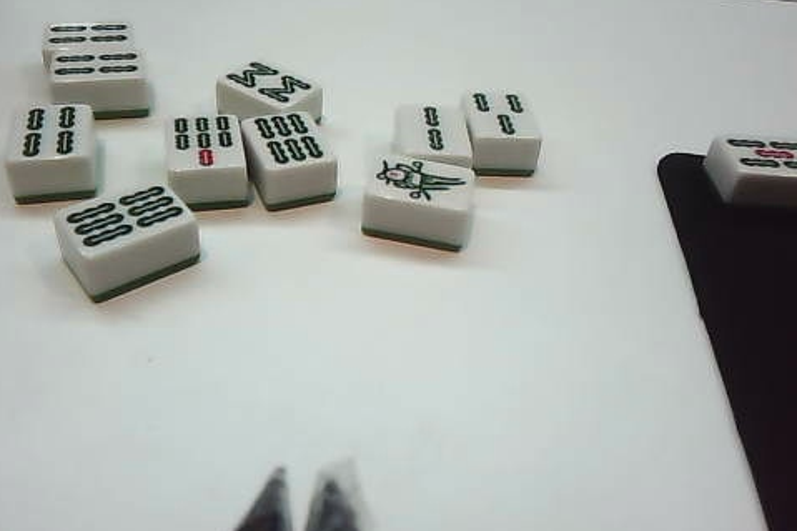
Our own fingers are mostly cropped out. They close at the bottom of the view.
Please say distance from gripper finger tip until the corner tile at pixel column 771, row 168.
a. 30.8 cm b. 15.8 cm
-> a.
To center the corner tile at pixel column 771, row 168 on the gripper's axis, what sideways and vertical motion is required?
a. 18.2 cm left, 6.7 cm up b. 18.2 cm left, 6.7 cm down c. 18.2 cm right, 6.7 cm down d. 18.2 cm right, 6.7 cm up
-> c.
